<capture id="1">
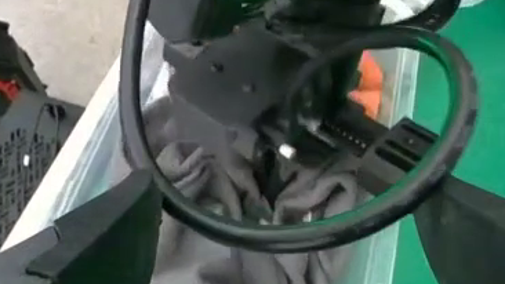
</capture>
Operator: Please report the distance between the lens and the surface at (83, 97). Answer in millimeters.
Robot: 1334 millimetres
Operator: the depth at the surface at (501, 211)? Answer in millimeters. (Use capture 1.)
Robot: 80 millimetres
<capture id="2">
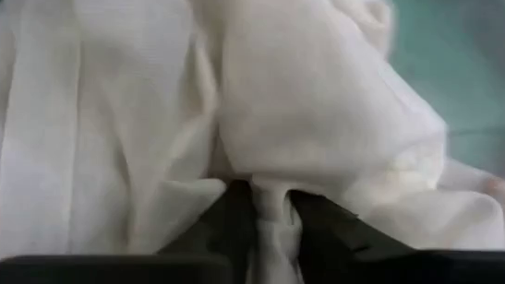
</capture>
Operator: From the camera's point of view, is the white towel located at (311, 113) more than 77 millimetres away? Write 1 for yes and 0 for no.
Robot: 1
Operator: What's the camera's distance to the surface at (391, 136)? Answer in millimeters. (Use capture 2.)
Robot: 102 millimetres
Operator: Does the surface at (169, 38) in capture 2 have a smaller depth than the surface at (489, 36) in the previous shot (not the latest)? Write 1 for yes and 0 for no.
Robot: 1
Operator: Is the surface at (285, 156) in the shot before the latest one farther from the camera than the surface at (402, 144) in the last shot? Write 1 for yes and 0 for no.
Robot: 1
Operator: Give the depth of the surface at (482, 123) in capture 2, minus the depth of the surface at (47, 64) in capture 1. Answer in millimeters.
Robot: -1184 millimetres
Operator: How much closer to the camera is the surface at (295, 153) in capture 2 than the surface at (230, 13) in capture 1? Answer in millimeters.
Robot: 52 millimetres
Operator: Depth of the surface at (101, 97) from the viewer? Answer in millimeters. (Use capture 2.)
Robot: 104 millimetres
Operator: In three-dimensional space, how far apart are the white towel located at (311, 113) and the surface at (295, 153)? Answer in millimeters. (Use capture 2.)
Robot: 14 millimetres
